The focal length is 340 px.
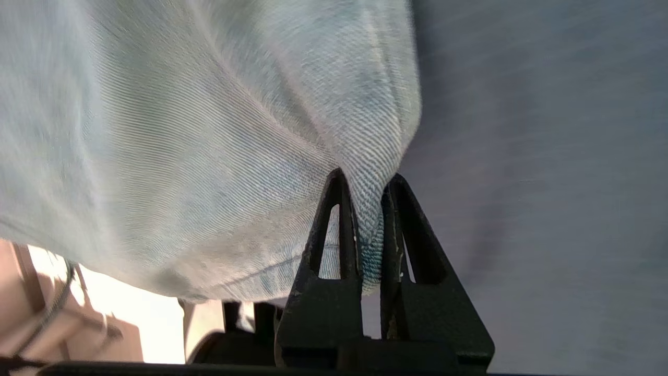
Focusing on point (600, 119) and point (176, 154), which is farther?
point (176, 154)

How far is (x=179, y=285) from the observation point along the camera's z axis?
0.673ft

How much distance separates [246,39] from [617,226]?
0.157 meters

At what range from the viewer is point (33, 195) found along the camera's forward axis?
22.2 cm

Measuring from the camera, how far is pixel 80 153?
0.190 metres

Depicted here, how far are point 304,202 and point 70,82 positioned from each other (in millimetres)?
145

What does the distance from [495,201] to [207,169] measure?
0.130m

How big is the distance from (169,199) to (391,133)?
0.430 feet

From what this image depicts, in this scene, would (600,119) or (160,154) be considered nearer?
(600,119)

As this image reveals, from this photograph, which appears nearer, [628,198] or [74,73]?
[628,198]

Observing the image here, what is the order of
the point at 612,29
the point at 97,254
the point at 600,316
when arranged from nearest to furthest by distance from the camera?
the point at 612,29
the point at 600,316
the point at 97,254

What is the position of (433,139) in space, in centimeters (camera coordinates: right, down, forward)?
(3.8, -1.8, 13.3)

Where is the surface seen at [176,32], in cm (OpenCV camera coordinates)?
(-6.8, -6.5, 14.0)

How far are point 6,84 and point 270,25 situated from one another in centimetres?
17.9

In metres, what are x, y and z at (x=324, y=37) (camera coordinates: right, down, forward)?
(-0.005, -0.048, 0.109)

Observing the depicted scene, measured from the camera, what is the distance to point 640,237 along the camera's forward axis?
0.420 ft

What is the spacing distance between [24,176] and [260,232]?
0.593 feet

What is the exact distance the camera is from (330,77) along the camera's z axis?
0.110 meters

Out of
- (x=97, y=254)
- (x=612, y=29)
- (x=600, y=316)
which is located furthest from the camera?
(x=97, y=254)

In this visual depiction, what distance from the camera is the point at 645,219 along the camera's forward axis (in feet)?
0.408

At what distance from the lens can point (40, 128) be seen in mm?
196

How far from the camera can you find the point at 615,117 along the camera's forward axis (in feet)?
0.370

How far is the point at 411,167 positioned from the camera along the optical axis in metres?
0.142
